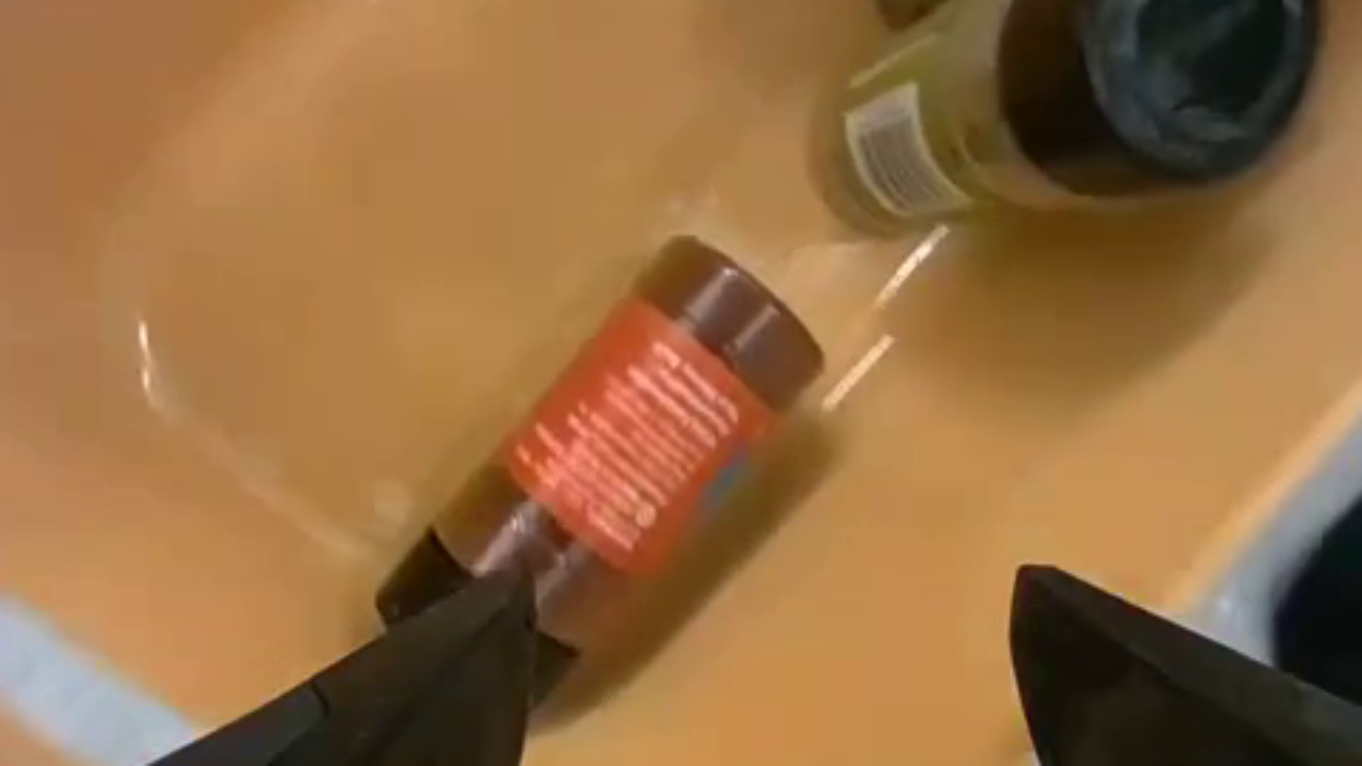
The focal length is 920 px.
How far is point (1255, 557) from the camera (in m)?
0.283
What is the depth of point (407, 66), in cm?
20.3
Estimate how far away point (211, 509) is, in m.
0.197
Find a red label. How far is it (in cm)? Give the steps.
Location: (651, 415)
Endpoints: (566, 526), (708, 348)
Apparent size = √((708 − 566)² + (526 − 348)²) = 228 px
Physical size ≈ 4.5 cm
Distance from the camera = focal length × physical size ÷ apparent size = 920 × 4.5 ÷ 228 = 18.2 cm
